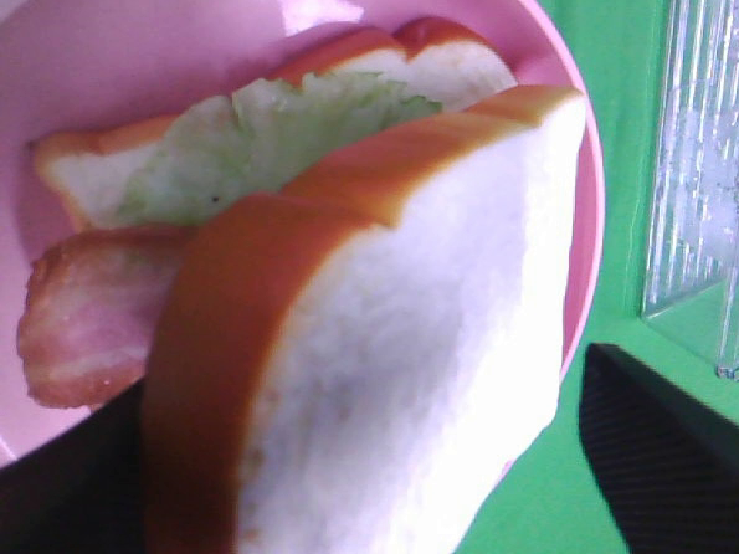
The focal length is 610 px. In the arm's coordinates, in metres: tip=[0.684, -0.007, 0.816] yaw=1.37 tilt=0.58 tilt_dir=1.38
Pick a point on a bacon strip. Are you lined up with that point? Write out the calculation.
Bacon strip: pixel (97, 287)
Where the gripper would land: (394, 389)
Gap right in the picture ≈ -0.043 m
Gap up in the picture ≈ 0.013 m
Picture right, in the arm's axes = (cos(yaw), sin(yaw)) = (cos(1.37), sin(1.37)) = (0.199, 0.980)
Picture up, in the arm's axes = (-sin(yaw), cos(yaw)) = (-0.980, 0.199)
Move = gap right × picture right + gap up × picture up = -0.043 × (0.199, 0.980) + 0.013 × (-0.980, 0.199) = (-0.021, -0.040) m
Target = tip + move = (0.684, -0.007) + (-0.021, -0.040) = (0.663, -0.047) m
Length of the move = √((-0.021)² + (-0.040)²) = 0.045 m
Lined up (within 0.02 m)? 0.045 ≥ 0.02, so no
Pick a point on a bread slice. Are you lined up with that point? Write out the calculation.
Bread slice: pixel (445, 63)
Where the gripper would land: (394, 389)
Gap right in the picture ≈ 0.052 m
Gap up in the picture ≈ 0.055 m
Picture right, in the arm's axes = (cos(yaw), sin(yaw)) = (cos(1.37), sin(1.37)) = (0.199, 0.980)
Picture up, in the arm's axes = (-sin(yaw), cos(yaw)) = (-0.980, 0.199)
Move = gap right × picture right + gap up × picture up = 0.052 × (0.199, 0.980) + 0.055 × (-0.980, 0.199) = (-0.044, 0.062) m
Target = tip + move = (0.684, -0.007) + (-0.044, 0.062) = (0.640, 0.055) m
Length of the move = √((-0.044)² + 0.062²) = 0.076 m
Lined up (within 0.02 m)? 0.076 ≥ 0.02, so no
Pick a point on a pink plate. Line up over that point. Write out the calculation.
Pink plate: pixel (112, 41)
Where the gripper would land: (394, 389)
Gap right in the picture ≈ -0.030 m
Gap up in the picture ≈ 0.061 m
Picture right, in the arm's axes = (cos(yaw), sin(yaw)) = (cos(1.37), sin(1.37)) = (0.199, 0.980)
Picture up, in the arm's axes = (-sin(yaw), cos(yaw)) = (-0.980, 0.199)
Move = gap right × picture right + gap up × picture up = -0.030 × (0.199, 0.980) + 0.061 × (-0.980, 0.199) = (-0.066, -0.017) m
Target = tip + move = (0.684, -0.007) + (-0.066, -0.017) = (0.618, -0.024) m
Length of the move = √((-0.066)² + (-0.017)²) = 0.068 m
Lined up to begin with (within 0.02 m)? 0.068 ≥ 0.02, so no
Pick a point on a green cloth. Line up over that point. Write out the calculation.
Green cloth: pixel (605, 1)
Where the gripper would land: (394, 389)
Gap right in the picture ≈ 0.147 m
Gap up in the picture ≈ 0.072 m
Picture right, in the arm's axes = (cos(yaw), sin(yaw)) = (cos(1.37), sin(1.37)) = (0.199, 0.980)
Picture up, in the arm's axes = (-sin(yaw), cos(yaw)) = (-0.980, 0.199)
Move = gap right × picture right + gap up × picture up = 0.147 × (0.199, 0.980) + 0.072 × (-0.980, 0.199) = (-0.041, 0.158) m
Target = tip + move = (0.684, -0.007) + (-0.041, 0.158) = (0.643, 0.151) m
Length of the move = √((-0.041)² + 0.158²) = 0.163 m
Lined up to begin with (within 0.02 m)? 0.163 ≥ 0.02, so no
